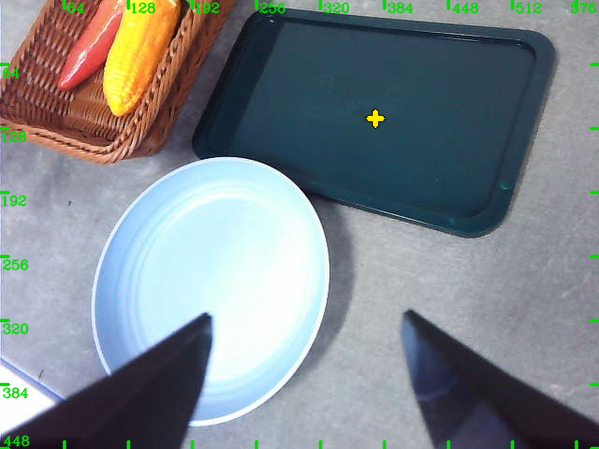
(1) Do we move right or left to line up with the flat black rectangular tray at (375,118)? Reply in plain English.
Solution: For the flat black rectangular tray at (375,118), it's right.
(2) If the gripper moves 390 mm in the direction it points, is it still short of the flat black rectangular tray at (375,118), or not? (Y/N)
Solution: N.
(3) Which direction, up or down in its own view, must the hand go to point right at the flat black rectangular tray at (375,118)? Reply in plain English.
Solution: Move the hand up.
